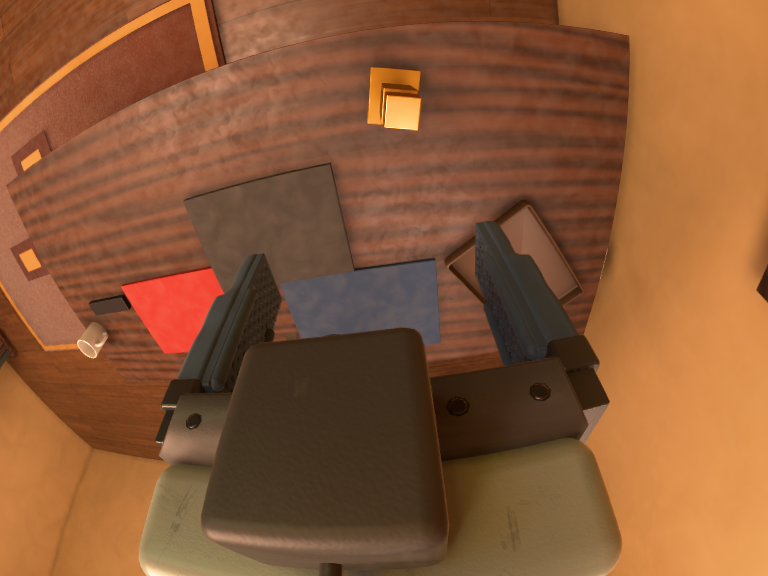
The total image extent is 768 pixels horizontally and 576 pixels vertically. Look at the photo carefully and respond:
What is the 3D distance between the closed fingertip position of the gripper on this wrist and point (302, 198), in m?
0.583

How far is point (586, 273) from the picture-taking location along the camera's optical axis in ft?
2.779

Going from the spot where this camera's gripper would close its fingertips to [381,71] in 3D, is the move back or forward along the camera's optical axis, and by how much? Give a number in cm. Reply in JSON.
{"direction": "forward", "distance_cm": 37.8}

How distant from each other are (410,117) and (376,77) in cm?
21.3

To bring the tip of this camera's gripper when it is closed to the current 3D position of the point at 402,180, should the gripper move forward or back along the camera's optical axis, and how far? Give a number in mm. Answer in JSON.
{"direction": "forward", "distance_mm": 534}

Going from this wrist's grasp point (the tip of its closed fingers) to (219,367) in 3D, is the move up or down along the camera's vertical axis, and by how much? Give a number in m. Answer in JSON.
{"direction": "down", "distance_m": 0.036}

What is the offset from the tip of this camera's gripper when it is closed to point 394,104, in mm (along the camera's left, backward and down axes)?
(-19, -238, -218)

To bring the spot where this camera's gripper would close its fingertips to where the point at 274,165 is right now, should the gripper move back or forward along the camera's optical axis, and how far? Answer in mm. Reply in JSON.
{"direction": "forward", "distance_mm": 502}

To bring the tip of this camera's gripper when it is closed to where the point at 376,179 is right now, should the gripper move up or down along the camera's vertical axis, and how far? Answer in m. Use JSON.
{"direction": "up", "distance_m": 0.210}

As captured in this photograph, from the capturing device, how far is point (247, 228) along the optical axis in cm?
71.8

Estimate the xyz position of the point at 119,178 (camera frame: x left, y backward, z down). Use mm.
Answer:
(631, -637, -261)

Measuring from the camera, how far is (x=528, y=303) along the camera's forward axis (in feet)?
0.330

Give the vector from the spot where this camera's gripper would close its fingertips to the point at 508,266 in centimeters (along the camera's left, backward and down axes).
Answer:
(-4.9, 4.1, 0.4)

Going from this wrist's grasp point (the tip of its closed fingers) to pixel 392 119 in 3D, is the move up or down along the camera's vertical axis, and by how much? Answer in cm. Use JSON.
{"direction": "up", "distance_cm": 20.2}

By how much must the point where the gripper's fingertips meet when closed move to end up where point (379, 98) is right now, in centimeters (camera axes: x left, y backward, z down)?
(0.3, -40.9, -33.0)

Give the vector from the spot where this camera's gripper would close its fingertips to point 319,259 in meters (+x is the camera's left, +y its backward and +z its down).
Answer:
(0.141, -0.623, -0.053)

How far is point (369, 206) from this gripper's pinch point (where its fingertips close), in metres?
0.591

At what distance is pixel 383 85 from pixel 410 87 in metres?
0.041

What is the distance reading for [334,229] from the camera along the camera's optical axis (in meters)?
0.739
